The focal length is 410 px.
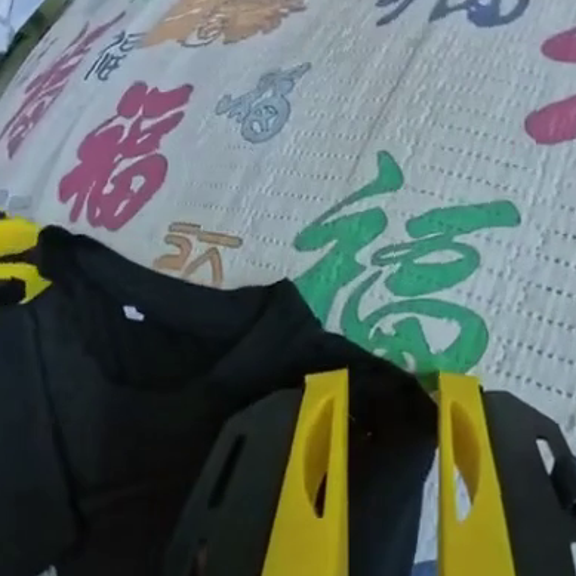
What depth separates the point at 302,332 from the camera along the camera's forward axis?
0.193 meters

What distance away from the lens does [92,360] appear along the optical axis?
0.265 meters

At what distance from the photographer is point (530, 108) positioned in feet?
0.615

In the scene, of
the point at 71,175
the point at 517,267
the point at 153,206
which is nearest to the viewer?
the point at 517,267

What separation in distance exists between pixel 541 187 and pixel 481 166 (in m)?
0.031

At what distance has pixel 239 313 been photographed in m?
0.213

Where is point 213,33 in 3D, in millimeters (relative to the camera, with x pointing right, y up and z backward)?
(-73, 220, -337)

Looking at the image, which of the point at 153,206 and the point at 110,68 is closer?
the point at 153,206

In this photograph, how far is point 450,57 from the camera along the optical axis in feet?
0.725

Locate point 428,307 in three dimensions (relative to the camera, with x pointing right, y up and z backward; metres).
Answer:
(0.061, -0.007, -0.174)

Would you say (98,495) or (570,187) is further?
(98,495)

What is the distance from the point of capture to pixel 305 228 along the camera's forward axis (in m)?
0.217

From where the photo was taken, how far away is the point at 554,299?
151mm

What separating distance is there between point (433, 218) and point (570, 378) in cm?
9.6

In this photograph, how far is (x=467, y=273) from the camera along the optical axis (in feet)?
0.563

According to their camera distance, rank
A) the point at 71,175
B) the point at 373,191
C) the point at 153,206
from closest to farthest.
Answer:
the point at 373,191, the point at 153,206, the point at 71,175

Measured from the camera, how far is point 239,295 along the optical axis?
0.217 metres

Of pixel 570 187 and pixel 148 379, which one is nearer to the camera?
pixel 570 187

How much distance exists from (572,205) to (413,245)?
7.7cm

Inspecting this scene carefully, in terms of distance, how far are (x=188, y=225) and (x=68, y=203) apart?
6.00 inches

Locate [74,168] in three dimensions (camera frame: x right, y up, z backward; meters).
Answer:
(-0.190, 0.111, -0.353)

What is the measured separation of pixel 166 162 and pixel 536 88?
9.36 inches

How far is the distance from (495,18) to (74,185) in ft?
1.101
